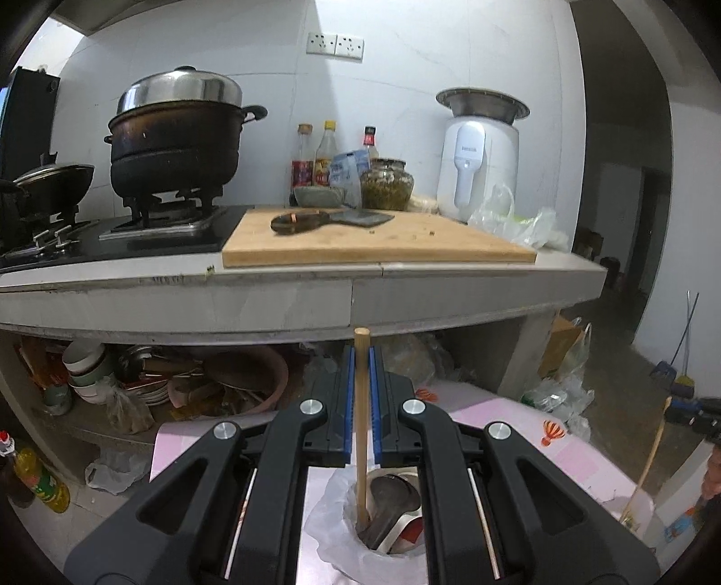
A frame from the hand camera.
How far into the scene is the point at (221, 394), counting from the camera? approx. 476 millimeters
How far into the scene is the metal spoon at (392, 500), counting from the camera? approx. 194 millimeters
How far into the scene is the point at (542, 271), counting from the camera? approx. 370 millimeters
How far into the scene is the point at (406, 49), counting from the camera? approx. 652 millimeters
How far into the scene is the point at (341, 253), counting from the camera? approx. 282 millimeters
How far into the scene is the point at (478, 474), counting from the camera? approx. 62 millimeters
